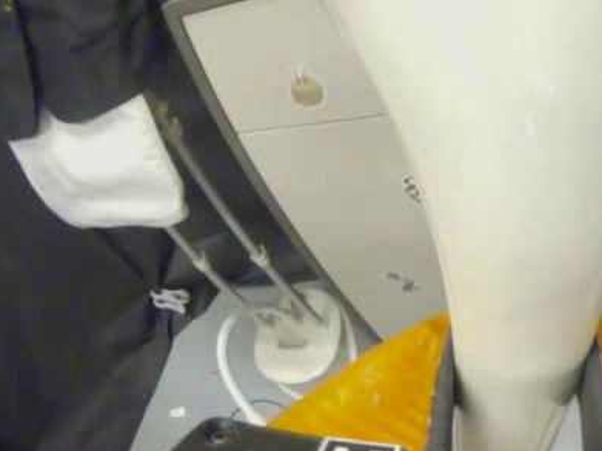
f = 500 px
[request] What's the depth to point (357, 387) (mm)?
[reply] 111 mm
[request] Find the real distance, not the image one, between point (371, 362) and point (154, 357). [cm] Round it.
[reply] 29 cm
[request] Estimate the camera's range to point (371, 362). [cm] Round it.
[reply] 12 cm
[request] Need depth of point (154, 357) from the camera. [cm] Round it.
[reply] 36 cm
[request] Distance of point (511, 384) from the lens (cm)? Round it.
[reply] 10 cm
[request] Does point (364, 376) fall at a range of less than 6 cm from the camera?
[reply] no
